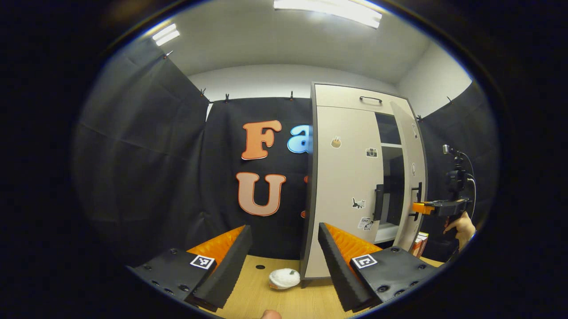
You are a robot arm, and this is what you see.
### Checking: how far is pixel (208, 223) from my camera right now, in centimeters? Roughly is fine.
approx. 77 cm

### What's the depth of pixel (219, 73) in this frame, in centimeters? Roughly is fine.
approx. 192 cm

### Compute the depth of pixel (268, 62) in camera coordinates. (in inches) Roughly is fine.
approx. 75 in

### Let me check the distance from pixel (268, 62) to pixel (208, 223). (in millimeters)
approx. 2692 mm

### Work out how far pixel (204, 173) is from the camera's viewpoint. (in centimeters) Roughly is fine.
approx. 83 cm

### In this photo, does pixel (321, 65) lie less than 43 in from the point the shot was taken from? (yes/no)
no

